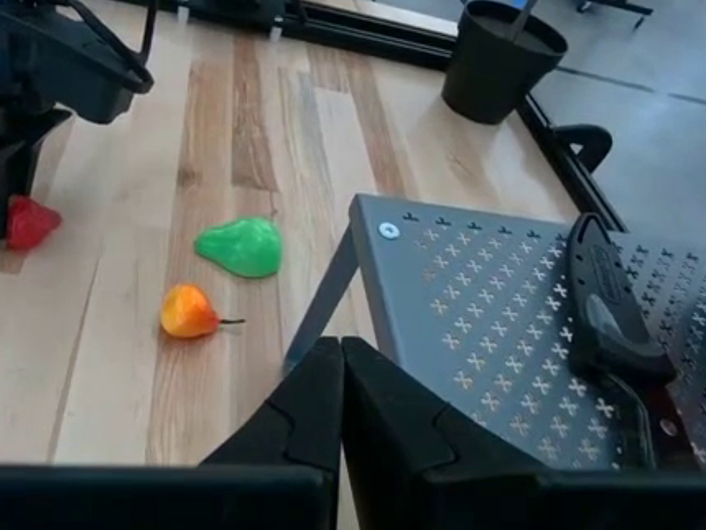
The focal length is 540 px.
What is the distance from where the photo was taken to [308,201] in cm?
44.3

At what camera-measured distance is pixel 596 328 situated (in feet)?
0.694

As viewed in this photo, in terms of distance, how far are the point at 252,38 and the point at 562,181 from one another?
380mm

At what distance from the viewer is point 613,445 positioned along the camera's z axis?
0.630ft

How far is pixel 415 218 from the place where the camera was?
243 mm

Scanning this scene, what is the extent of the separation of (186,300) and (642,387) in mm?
225

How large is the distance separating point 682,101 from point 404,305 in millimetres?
4139

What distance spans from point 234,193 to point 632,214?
2392 mm

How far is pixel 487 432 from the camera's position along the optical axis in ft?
0.224

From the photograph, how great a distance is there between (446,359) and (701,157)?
3.486 m

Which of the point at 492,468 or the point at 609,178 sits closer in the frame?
the point at 492,468

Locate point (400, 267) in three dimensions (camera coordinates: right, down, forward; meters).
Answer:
(0.018, 0.001, 0.218)

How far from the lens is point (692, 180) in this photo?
9.394ft

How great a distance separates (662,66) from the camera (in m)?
3.995

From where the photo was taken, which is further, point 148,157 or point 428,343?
point 148,157

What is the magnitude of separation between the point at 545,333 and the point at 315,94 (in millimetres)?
419

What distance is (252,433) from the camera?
2.56 inches

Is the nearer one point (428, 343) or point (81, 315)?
point (428, 343)

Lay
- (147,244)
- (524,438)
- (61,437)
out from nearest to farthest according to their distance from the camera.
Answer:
(524,438) < (61,437) < (147,244)

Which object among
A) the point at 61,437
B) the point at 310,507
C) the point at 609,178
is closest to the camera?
the point at 310,507

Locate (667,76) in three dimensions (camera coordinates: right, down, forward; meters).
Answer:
(2.110, -1.277, 3.889)

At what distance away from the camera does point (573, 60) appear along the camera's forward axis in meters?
3.581

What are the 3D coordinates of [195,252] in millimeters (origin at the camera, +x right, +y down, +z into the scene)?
(-111, -9, 364)
